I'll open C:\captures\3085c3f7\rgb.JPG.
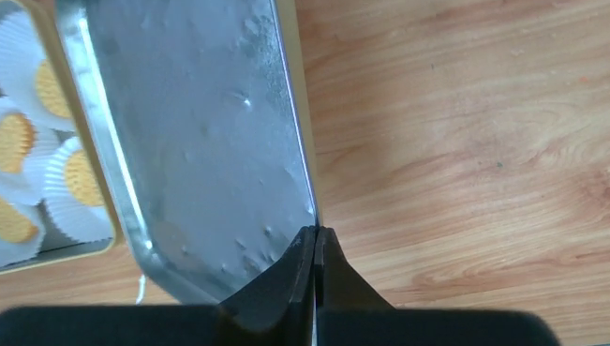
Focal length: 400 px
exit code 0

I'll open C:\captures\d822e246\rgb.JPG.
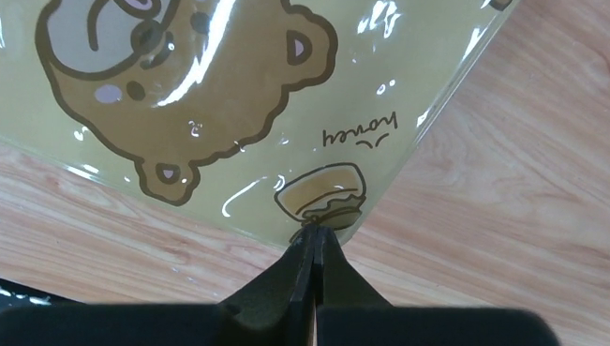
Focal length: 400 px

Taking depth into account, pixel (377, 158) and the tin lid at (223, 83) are 2.0 in apart.
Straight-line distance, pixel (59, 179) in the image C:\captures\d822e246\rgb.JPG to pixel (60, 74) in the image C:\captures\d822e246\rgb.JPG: 4.1 in.
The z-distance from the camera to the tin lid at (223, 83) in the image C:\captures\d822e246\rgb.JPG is 4.7 in.
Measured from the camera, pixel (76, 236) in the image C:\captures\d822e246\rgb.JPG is 8.8 in away.
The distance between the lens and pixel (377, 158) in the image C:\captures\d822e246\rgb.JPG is 5.0 in.
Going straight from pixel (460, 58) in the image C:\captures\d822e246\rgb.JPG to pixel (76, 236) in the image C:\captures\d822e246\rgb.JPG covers 8.3 in.
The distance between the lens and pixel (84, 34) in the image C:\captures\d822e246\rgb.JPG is 4.6 in.
